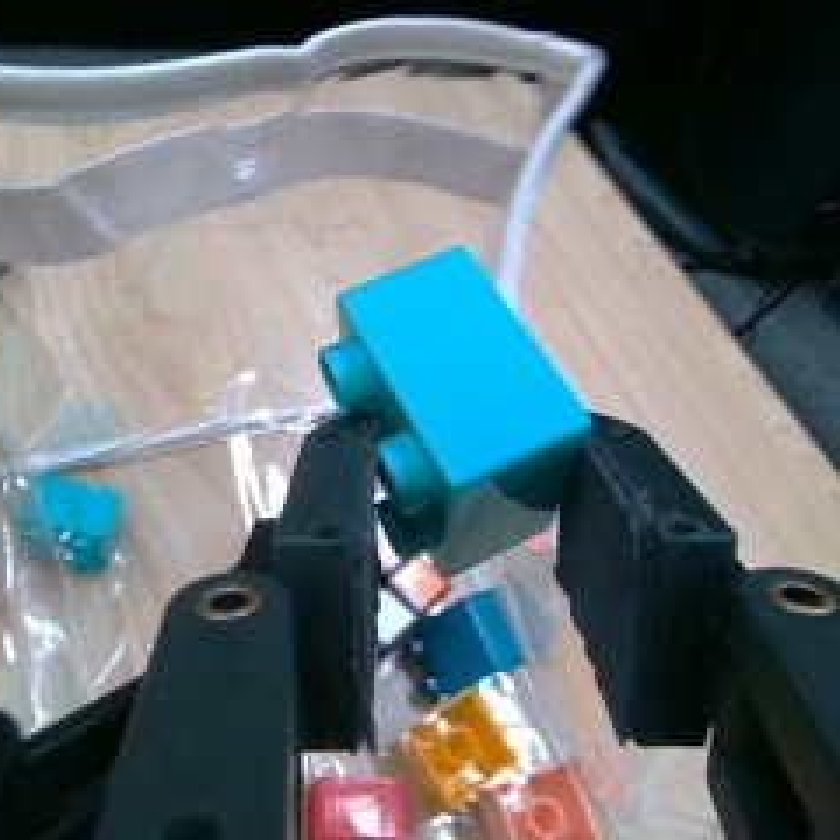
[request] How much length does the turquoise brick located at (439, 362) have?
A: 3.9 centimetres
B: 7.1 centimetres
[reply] A: 3.9 centimetres
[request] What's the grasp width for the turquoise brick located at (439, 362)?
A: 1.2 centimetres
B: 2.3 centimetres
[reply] B: 2.3 centimetres
